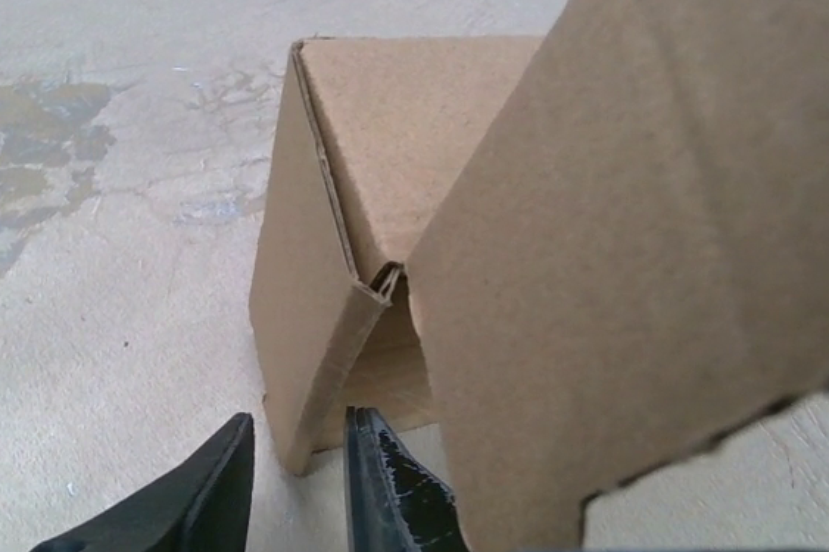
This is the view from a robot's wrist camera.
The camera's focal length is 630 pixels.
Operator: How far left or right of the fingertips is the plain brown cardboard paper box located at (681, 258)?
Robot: 3.8cm to the right.
